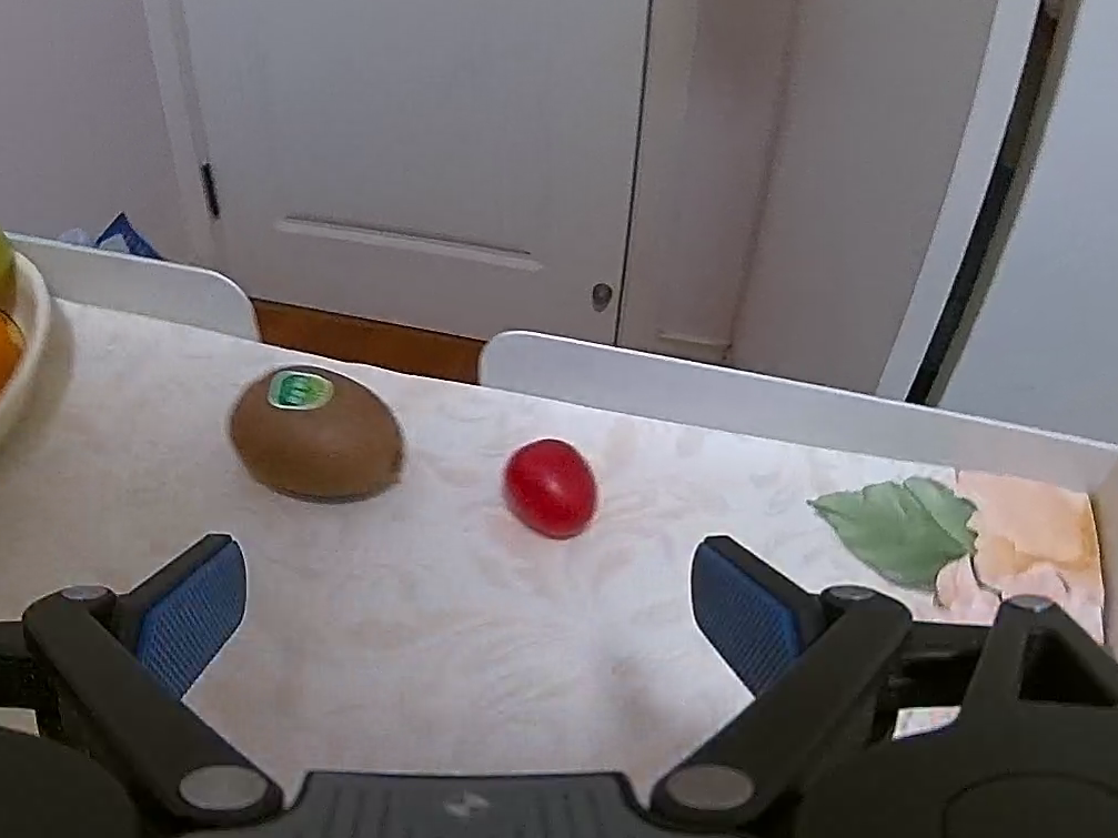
Which one is physically more compact, the small red fruit at (547, 483) or the kiwi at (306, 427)?

small red fruit

Imagine someone sliding the kiwi over to the small red fruit at (547, 483). Right or left, in the image?

right

